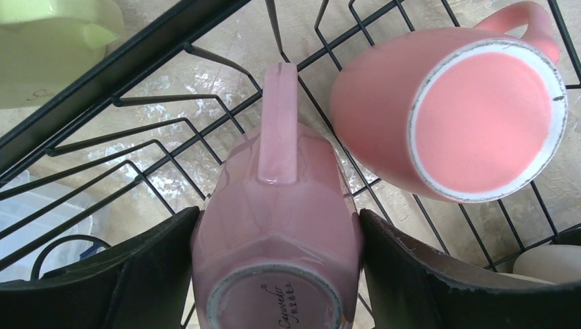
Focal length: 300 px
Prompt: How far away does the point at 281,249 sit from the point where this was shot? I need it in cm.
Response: Approximately 8.5 centimetres

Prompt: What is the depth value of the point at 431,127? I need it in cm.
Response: Approximately 10.1 centimetres

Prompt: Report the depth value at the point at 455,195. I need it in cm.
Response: Approximately 10.8 centimetres

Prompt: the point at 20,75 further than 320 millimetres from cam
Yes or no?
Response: No

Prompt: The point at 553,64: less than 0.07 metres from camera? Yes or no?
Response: No

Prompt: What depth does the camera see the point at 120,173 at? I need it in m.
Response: Approximately 0.232 metres

